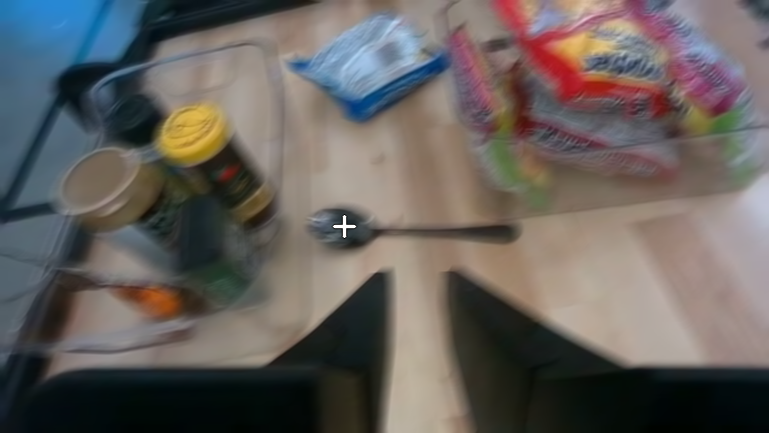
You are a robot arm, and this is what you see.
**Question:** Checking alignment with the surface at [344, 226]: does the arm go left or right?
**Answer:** Left

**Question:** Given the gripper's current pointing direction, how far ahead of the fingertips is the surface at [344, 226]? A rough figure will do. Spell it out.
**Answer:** Twenty-one centimetres

